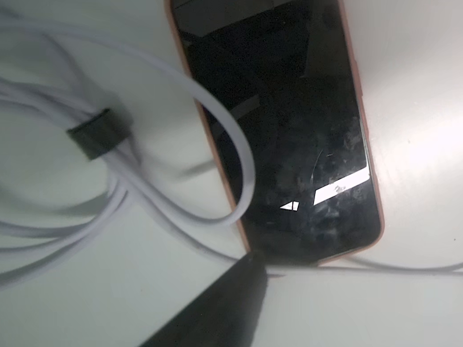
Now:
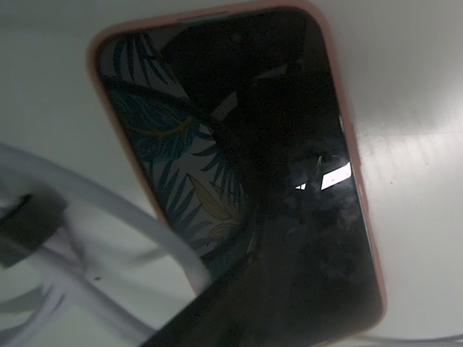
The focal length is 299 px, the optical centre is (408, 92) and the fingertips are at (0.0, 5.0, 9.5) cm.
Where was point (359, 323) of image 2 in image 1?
[361, 241]
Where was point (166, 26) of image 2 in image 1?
out of view
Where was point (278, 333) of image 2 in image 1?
[291, 249]
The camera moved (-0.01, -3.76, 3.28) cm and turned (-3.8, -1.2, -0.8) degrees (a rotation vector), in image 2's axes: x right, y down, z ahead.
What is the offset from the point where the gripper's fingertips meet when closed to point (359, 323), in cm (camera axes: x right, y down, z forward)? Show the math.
Same point in image 1: (361, 241)
Lens distortion: small
Without the rotation = (361, 241) rotated by (3.8, 1.2, 0.8) degrees = (367, 216)
Parallax in y = 216 - 323 = -107 px
Pixels from centre = 216 - 92 = 124 px
Depth = (focal length * move down - pixels from centre * move ahead) / parallax = (299 * (-3.76) - 124 * 3.28) / (-107) = (-1124.24 - 406.72) / (-107) = -1530.96 / (-107) = 14.3 cm
Right of the camera: about -2.4 cm
Down from the camera: about 10.3 cm
Offset = (right, down, depth) - fingertips = (-2.4, 10.3, 14.3) - (0.0, 5.0, 9.5) = (-2.4, 5.3, 4.8) cm
If I closed now, would that point be between the fingertips? no
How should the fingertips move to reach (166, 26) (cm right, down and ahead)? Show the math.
Same point in image 1: out of view, so can't triangulate
Estimated depth: about 9.4 cm
Right of the camera = (x - centre x) * depth / focal length = (166 - 408) * 9.4 / 299 = -7.6 cm
Down from the camera = (y - centre y) * depth / focal length = (26 - 92) * 9.4 / 299 = -2.1 cm
Offset = (right, down, depth) - fingertips = (-7.6, -2.1, 9.4) - (0.0, 5.0, 9.5) = (-7.6, -7.1, -0.1) cm
If I closed now, would that point be between the fingertips? no
